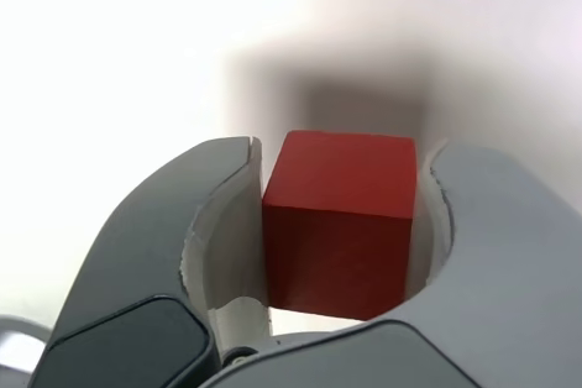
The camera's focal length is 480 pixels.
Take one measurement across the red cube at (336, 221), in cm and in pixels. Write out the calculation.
True size ≈ 5.3 cm
Endpoints: (327, 315), (345, 134)
Size in pixels = sqrt((345 - 327)^2 + (315 - 134)^2) = 182 px
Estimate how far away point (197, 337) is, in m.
0.069
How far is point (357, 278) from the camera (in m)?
0.125
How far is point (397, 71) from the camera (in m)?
0.183
